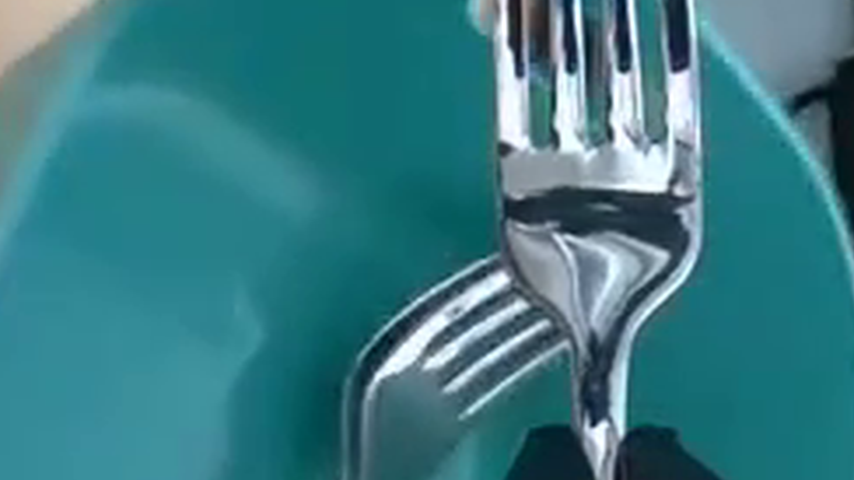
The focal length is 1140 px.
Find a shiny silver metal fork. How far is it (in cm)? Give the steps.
Position in the image: (596, 162)
Edge pixels: (497, 134), (696, 128)
Size in pixels = √((696 − 497)² + (134 − 128)²) = 199 px
Actual size ≈ 2.0 cm
Distance from the camera = focal length × actual size / size in pixels = 1140 × 2.0 / 199 = 11.5 cm
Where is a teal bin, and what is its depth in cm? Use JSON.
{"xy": [215, 190], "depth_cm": 18.5}
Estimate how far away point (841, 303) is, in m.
0.20
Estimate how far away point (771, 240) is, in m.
0.20
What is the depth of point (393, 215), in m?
0.20
